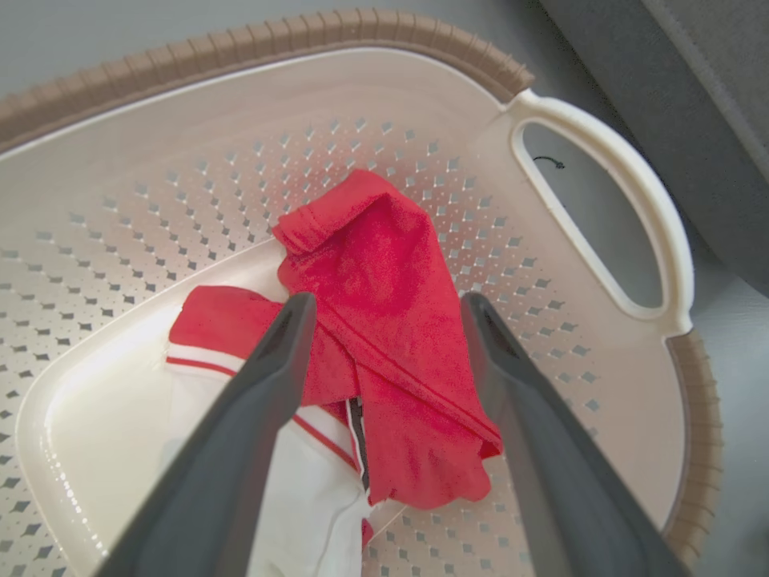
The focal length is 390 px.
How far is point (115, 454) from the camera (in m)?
0.209
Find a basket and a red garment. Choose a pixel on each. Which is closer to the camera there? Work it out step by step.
Basket: at (95, 195), depth ≈ 14.4 cm
Red garment: at (362, 261), depth ≈ 19.3 cm
Depths: 14.4 < 19.3
Closer to the camera: basket
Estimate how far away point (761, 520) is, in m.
0.324
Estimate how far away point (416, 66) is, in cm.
15.7
